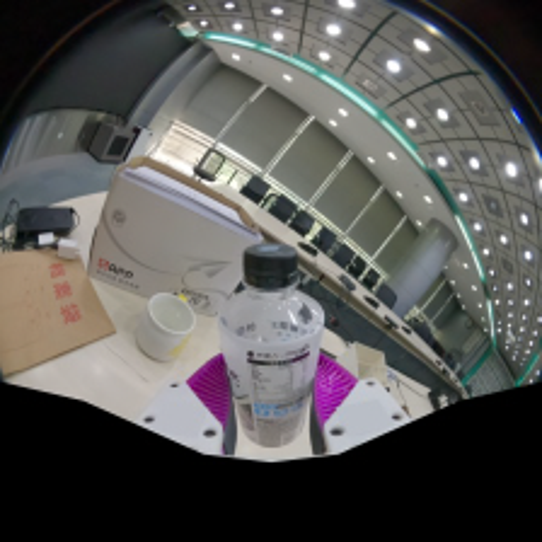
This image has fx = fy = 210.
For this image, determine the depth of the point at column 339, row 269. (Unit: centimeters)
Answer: roughly 242.2 cm
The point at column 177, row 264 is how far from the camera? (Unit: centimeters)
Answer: roughly 36.0 cm
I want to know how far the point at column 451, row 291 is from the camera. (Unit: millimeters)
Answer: roughly 6800 mm
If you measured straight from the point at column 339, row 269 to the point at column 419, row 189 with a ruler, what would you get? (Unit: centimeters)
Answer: roughly 296.3 cm
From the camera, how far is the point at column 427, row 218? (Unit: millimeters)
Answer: roughly 4251 mm
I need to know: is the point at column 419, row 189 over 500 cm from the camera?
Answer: no
